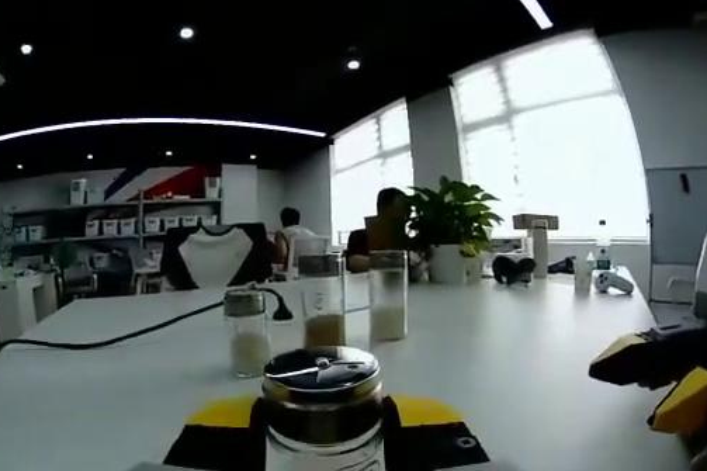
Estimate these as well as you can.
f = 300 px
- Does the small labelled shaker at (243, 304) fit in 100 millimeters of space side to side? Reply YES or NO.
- YES
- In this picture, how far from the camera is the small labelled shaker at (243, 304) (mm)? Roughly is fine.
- 280 millimeters
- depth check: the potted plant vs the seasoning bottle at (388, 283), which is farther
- The potted plant
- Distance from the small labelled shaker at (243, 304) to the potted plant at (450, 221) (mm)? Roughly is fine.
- 809 millimeters
